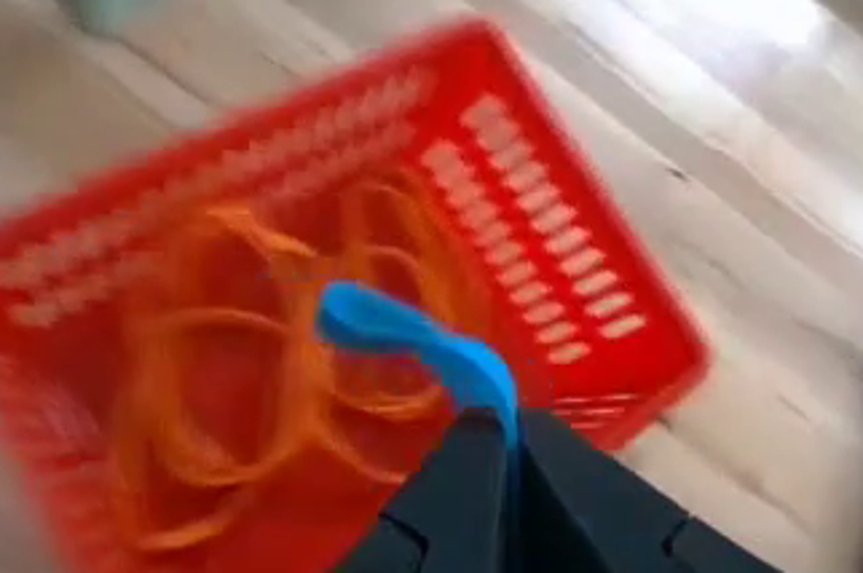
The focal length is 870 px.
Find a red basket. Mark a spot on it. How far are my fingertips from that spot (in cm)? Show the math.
Where the fingertips would meet: pixel (522, 435), depth ~ 10.9 cm
Red basket: pixel (596, 277), depth ~ 23.9 cm
Ahead = object depth - fingertip depth = 23.9 - 10.9 = 13.0 cm
Right of the fingertips ~ 3.3 cm
Down from the fingertips ~ -2.1 cm
Total distance = sqrt(ahead**2 + right**2 + down**2) = sqrt(13.0**2 + 3.3**2 + (-2.1)**2) = 13.6 cm
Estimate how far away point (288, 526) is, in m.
0.23
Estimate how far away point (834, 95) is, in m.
0.35
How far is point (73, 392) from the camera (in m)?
0.22
